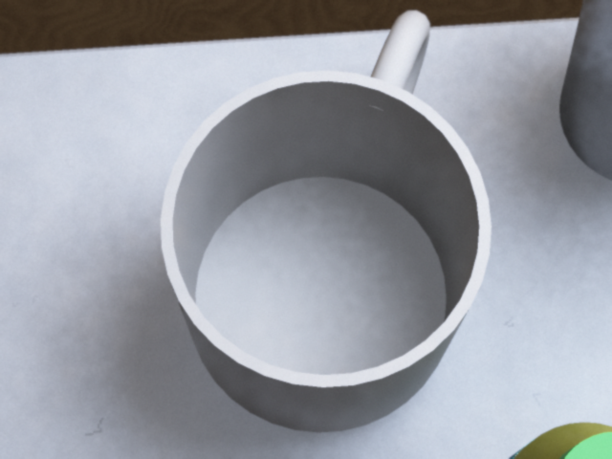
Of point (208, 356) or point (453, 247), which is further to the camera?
point (453, 247)

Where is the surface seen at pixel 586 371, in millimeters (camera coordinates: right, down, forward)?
(87, 44, 401)

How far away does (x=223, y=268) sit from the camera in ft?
1.332

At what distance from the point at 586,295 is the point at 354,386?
0.387ft

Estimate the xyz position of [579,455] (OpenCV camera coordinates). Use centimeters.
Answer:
(6.1, 5.1, 29.2)

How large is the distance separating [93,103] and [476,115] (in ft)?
0.414

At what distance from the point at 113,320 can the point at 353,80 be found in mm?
118

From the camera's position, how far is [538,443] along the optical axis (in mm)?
321

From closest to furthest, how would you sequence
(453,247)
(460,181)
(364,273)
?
(460,181) < (453,247) < (364,273)

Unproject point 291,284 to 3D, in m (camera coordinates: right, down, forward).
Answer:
(-0.005, 0.017, 0.405)

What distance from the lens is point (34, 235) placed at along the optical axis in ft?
1.355

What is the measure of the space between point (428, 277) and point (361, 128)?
61mm

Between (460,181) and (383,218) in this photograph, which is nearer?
(460,181)

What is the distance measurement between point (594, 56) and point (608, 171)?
0.066 metres

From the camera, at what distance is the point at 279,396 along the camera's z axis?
342 mm

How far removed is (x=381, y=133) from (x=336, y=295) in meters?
0.061

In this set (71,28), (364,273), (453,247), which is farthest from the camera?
(71,28)

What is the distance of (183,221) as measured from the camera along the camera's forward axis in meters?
0.352

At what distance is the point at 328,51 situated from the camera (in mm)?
432

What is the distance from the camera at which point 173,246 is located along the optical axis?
1.075 ft

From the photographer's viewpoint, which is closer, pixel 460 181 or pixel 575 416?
pixel 460 181

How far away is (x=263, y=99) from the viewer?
1.127 feet

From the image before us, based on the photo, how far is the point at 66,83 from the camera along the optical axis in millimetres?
428
